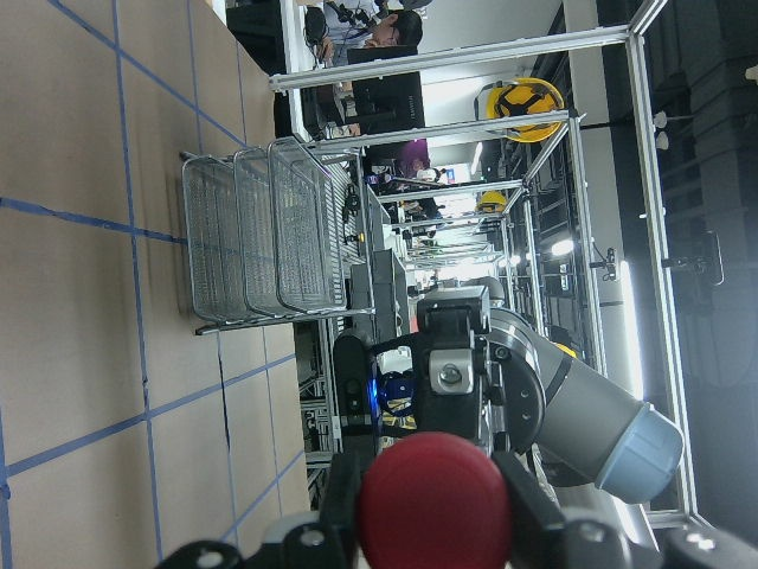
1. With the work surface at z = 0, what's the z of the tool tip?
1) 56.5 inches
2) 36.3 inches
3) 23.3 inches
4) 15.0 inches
4)
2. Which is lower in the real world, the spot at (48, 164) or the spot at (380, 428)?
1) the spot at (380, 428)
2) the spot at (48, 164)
2)
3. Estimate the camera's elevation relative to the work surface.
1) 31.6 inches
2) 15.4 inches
2)
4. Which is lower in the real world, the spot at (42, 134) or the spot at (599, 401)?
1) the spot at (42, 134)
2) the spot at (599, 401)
1)
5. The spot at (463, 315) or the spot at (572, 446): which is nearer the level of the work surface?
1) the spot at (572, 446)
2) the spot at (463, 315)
2)
